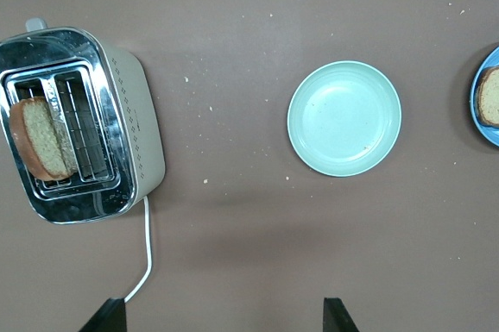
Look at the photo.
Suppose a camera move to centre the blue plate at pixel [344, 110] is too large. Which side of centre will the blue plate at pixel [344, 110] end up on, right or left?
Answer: left
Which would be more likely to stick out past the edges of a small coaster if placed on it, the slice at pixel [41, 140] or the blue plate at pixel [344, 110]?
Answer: the blue plate
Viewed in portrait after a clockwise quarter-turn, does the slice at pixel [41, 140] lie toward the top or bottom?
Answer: top
